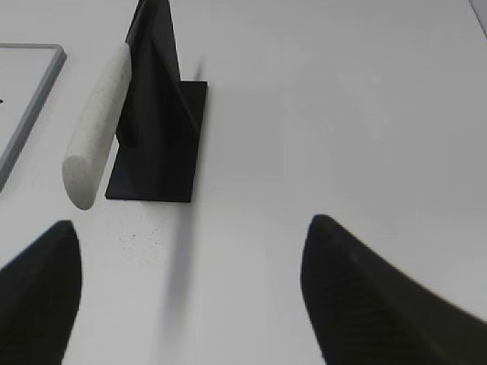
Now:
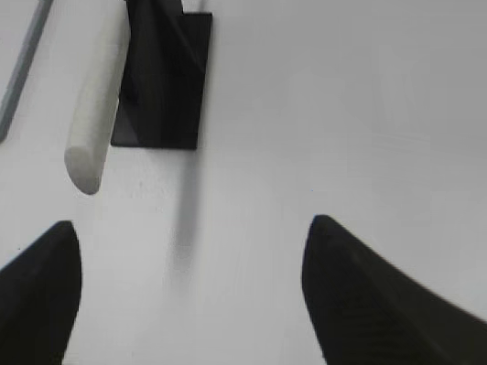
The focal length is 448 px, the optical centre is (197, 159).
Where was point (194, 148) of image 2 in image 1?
[188, 201]
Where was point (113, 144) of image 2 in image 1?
[108, 196]
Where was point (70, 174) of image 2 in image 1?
[67, 187]
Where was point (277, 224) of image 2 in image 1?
[276, 275]
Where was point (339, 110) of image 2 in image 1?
[333, 166]
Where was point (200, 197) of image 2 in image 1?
[195, 247]
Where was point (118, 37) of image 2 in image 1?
[121, 73]
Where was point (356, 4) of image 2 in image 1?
[343, 76]
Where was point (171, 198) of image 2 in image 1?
[165, 249]
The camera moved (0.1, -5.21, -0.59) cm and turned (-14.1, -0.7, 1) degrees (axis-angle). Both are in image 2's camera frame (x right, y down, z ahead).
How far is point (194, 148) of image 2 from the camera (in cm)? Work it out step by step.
Same point in image 1: (188, 201)
Lens distortion: small
Corrected for the turn = (188, 201) rotated by (14.1, 0.7, -1) degrees = (193, 90)
Shift in y = 90 - 148 = -58 px
Pixels from centre = 90 - 159 = -69 px
Depth = (focal length × move down - pixels from centre × move ahead) / shift = (448 × (-5.21) - (-69) × (-0.59)) / (-58) = (-2334.08 - 40.71) / (-58) = -2374.79 / (-58) = 40.9 cm
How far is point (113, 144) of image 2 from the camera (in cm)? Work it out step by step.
Same point in image 1: (108, 196)
Lens distortion: small
Corrected for the turn = (108, 196) rotated by (14.1, 0.7, -1) degrees = (113, 87)
Shift in y = 87 - 144 = -57 px
Pixels from centre = 87 - 159 = -72 px
Depth = (focal length × move down - pixels from centre × move ahead) / shift = (448 × (-5.21) - (-72) × (-0.59)) / (-57) = (-2334.08 - 42.48) / (-57) = -2376.56 / (-57) = 41.7 cm
